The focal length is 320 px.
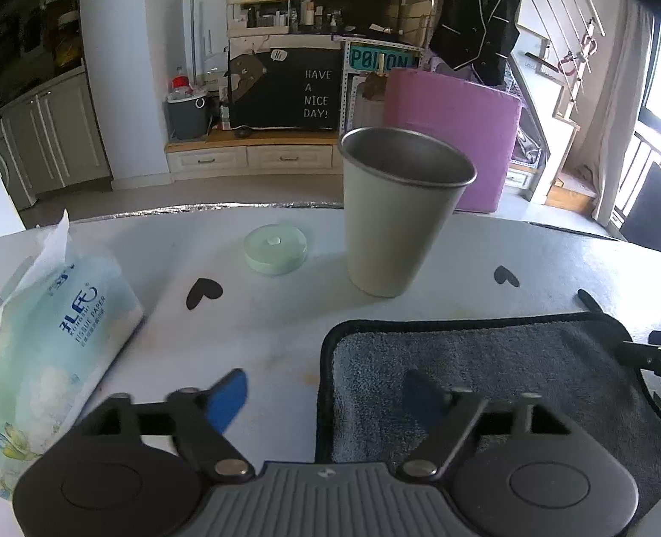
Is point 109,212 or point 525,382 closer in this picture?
point 525,382

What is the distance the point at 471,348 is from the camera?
19.5cm

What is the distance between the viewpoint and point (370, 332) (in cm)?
19.4

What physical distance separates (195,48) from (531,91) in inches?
82.00

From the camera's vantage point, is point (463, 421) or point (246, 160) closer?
point (463, 421)

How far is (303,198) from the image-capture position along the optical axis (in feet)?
5.454

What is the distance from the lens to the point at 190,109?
1.538m

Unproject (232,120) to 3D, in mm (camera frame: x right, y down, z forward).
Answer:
(-553, -869, 1641)

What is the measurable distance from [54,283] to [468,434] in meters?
0.219

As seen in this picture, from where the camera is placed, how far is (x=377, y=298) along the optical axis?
234mm

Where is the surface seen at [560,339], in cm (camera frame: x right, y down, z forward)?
(18.8, 5.2, 20.5)

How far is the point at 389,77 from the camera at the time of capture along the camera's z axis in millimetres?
1316

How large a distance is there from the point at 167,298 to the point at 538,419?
0.783ft

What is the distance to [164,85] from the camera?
4.800 feet

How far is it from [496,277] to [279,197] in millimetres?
1508

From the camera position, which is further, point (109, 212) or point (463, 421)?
point (109, 212)

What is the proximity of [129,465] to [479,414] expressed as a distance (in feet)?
0.303

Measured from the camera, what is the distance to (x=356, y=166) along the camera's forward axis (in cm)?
16.2

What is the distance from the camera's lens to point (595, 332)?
8.24 inches

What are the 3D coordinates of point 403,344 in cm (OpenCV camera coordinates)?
(4.6, 4.7, 19.2)

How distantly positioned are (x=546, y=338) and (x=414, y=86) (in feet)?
4.642

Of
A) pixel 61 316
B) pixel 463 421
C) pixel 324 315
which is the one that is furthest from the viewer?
pixel 324 315

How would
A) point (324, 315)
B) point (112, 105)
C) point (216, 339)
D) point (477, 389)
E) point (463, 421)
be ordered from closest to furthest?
1. point (463, 421)
2. point (477, 389)
3. point (216, 339)
4. point (324, 315)
5. point (112, 105)
